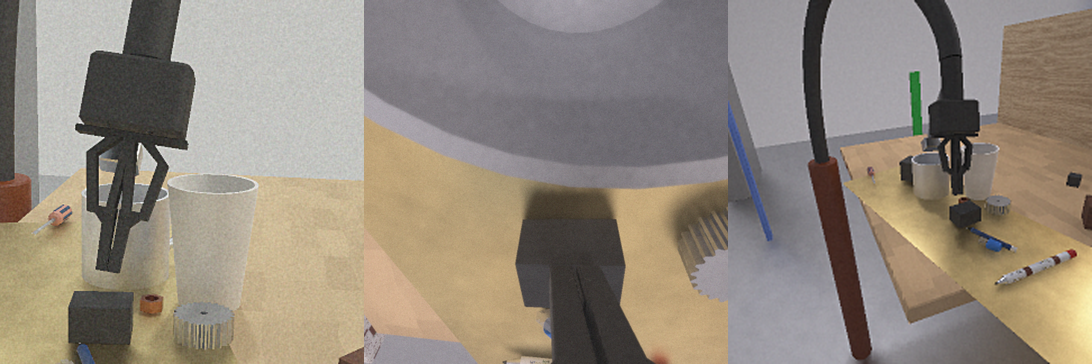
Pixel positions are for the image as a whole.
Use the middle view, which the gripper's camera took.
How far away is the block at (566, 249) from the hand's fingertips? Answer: about 1.0 inches
